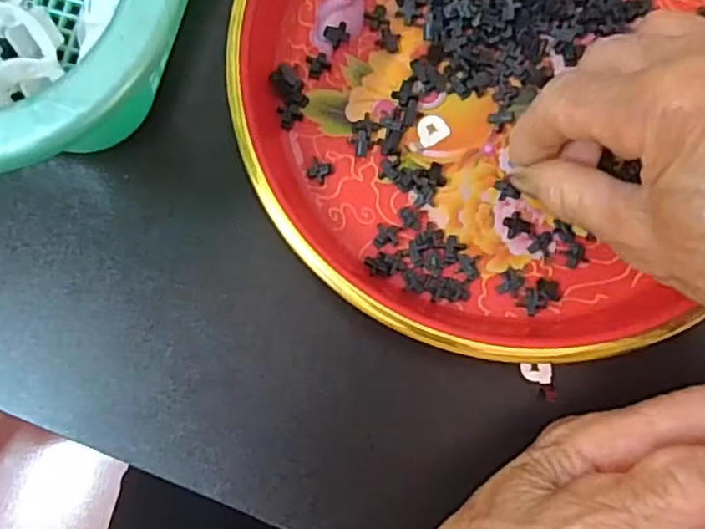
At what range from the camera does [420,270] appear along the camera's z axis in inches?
10.30

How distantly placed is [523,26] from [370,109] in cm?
6.9

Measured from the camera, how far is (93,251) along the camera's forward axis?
0.890 feet

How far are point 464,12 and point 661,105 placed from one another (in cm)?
11.1

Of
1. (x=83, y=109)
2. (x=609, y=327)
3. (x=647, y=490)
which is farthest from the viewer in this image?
(x=609, y=327)

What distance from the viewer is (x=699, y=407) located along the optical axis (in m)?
0.215

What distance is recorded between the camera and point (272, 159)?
10.36 inches

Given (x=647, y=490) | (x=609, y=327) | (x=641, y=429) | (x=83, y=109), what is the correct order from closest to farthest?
(x=83, y=109) < (x=647, y=490) < (x=641, y=429) < (x=609, y=327)

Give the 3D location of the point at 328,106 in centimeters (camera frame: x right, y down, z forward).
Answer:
(-1.0, -6.5, 27.2)

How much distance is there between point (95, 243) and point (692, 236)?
0.712 feet

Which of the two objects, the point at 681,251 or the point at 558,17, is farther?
the point at 558,17

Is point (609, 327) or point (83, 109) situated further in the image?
point (609, 327)

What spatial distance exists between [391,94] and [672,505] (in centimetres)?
17.5

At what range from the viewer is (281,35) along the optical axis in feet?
0.895

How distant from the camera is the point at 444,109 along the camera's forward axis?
27.3cm

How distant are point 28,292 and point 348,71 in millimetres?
159

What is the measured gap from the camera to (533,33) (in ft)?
0.893

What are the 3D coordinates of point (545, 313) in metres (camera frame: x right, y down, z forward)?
(0.075, 0.019, 0.263)

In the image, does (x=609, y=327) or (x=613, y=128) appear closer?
(x=613, y=128)

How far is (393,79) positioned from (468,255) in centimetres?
7.8

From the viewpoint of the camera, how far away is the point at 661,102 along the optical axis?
18.1cm

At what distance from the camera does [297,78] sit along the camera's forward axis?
270 mm

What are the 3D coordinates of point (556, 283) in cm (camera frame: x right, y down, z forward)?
(8.0, 0.8, 26.4)
